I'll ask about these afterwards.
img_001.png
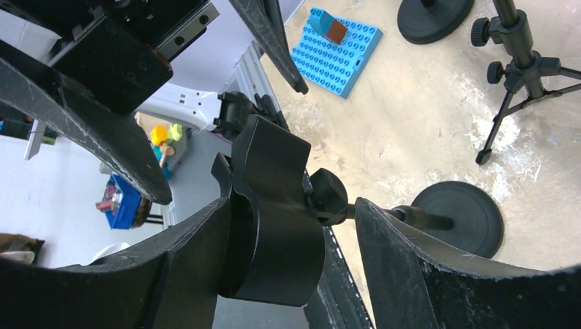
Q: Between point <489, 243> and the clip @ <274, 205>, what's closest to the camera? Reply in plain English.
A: It's the clip @ <274, 205>.
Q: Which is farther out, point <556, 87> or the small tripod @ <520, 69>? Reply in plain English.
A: That's point <556, 87>.
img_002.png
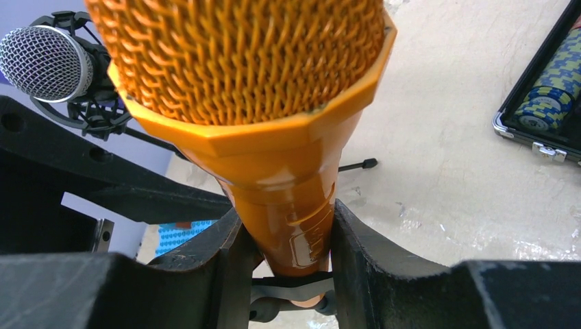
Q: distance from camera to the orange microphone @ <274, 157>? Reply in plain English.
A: Roughly 5.9cm from the viewpoint.
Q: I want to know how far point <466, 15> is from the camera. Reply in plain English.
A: It's about 42.0cm away.
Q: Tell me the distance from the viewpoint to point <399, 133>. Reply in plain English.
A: Roughly 43.2cm from the viewpoint.
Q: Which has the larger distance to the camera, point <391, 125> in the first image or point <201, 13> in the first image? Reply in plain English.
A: My answer is point <391, 125> in the first image.
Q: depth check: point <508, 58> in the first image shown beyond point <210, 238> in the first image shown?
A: yes
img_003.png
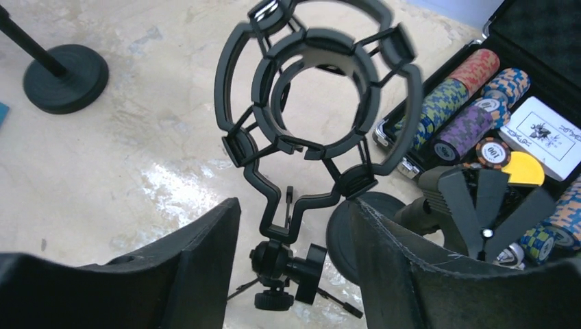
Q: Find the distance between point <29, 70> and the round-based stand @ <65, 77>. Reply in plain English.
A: Approximately 5.6cm.
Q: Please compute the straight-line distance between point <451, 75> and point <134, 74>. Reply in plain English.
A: About 43.6cm apart.
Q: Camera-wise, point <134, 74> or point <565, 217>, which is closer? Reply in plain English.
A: Point <565, 217>, it seems.
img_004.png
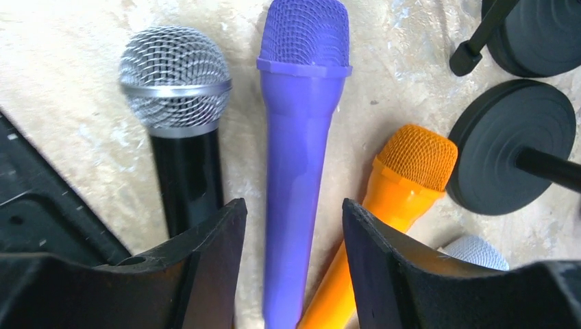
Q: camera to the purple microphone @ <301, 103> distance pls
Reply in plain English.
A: Depth: 14.2cm.
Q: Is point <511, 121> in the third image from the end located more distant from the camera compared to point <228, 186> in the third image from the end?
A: yes
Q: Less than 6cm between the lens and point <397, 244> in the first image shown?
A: no
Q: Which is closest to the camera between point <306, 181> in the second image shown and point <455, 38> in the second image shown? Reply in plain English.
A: Point <306, 181> in the second image shown is in front.
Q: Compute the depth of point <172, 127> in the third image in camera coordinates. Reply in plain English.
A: About 39.9cm from the camera.
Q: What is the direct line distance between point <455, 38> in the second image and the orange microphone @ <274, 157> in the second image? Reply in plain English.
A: My estimate is 46.6cm.
